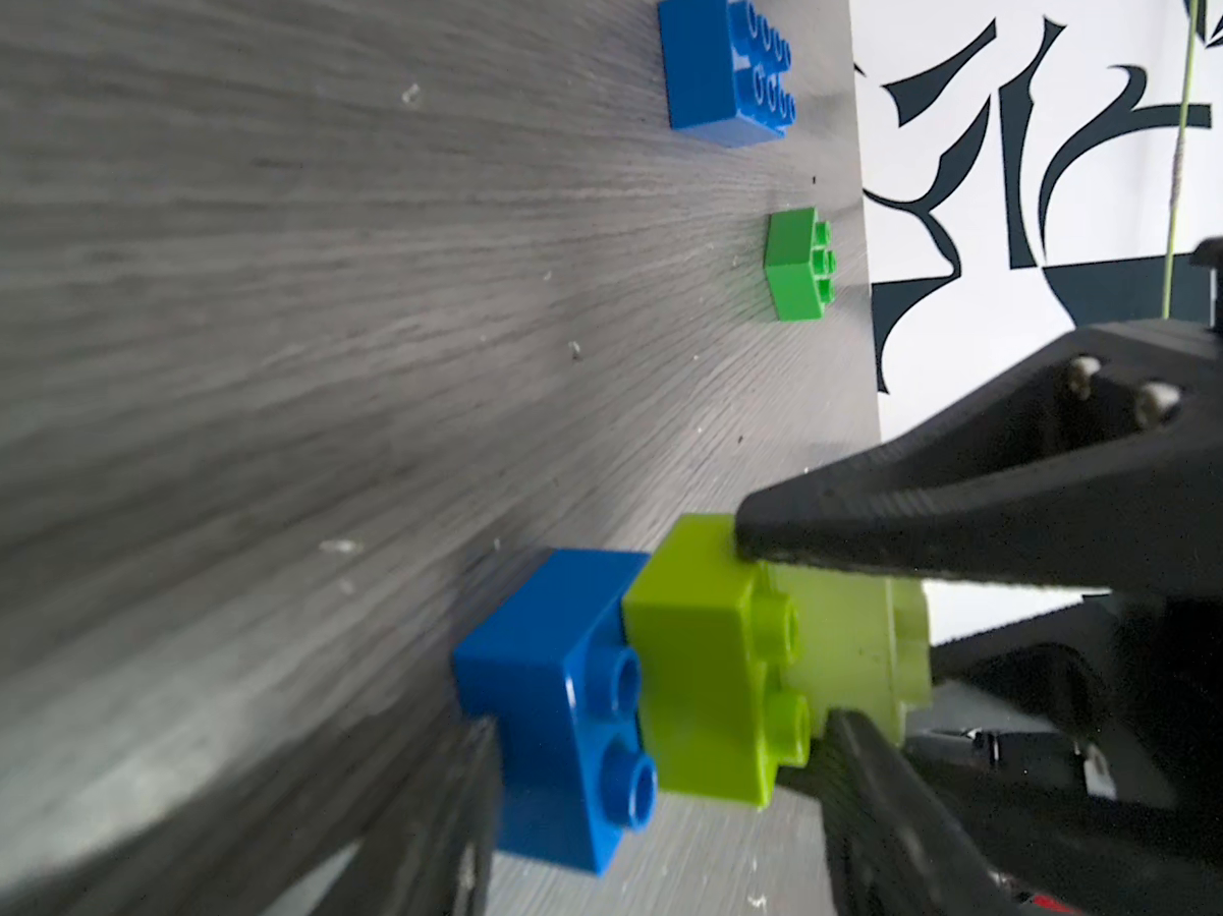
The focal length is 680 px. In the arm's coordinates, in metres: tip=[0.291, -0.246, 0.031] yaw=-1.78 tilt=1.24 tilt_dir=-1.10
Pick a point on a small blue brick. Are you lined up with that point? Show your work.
Small blue brick: at (553, 700)
Spot straight below the gripper: (646, 754)
Error right in the picture ≈ -0.015 m
Error up in the picture ≈ 0.010 m
Picture right, in the arm's axes = (cos(yaw), sin(yaw)) = (cos(-1.78), sin(-1.78)) = (-0.208, -0.978)
Picture up, in the arm's axes = (-sin(yaw), cos(yaw)) = (0.978, -0.208)
Move = error right × picture right + error up × picture up = -0.015 × (-0.208, -0.978) + 0.010 × (0.978, -0.208) = (0.013, 0.013) m
Goal = tip + move = (0.291, -0.246) + (0.013, 0.013) = (0.304, -0.233) m
Distance to move = √(0.013² + 0.013²) = 0.018 m
Lined up (within 0.02 m)? 0.018 < 0.02, so yes
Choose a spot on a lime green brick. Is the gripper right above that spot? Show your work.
Lime green brick: at (709, 657)
Spot straight below the gripper: (646, 754)
Error right in the picture ≈ 0.001 m
Error up in the picture ≈ 0.014 m
Picture right, in the arm's axes = (cos(yaw), sin(yaw)) = (cos(-1.78), sin(-1.78)) = (-0.208, -0.978)
Picture up, in the arm's axes = (-sin(yaw), cos(yaw)) = (0.978, -0.208)
Move = error right × picture right + error up × picture up = 0.001 × (-0.208, -0.978) + 0.014 × (0.978, -0.208) = (0.013, -0.004) m
Goal = tip + move = (0.291, -0.246) + (0.013, -0.004) = (0.304, -0.250) m
Distance to move = √(0.013² + (-0.004)²) = 0.014 m
Lined up (within 0.02 m)? 0.014 < 0.02, so yes
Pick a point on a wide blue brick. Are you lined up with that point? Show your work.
Wide blue brick: at (722, 67)
Spot straight below the gripper: (646, 754)
Error right in the picture ≈ 0.059 m
Error up in the picture ≈ 0.132 m
Picture right, in the arm's axes = (cos(yaw), sin(yaw)) = (cos(-1.78), sin(-1.78)) = (-0.208, -0.978)
Picture up, in the arm's axes = (-sin(yaw), cos(yaw)) = (0.978, -0.208)
Move = error right × picture right + error up × picture up = 0.059 × (-0.208, -0.978) + 0.132 × (0.978, -0.208) = (0.117, -0.085) m
Goal = tip + move = (0.291, -0.246) + (0.117, -0.085) = (0.408, -0.331) m
Distance to move = √(0.117² + (-0.085)²) = 0.145 m
Lined up (within 0.02 m)? 0.145 ≥ 0.02, so no
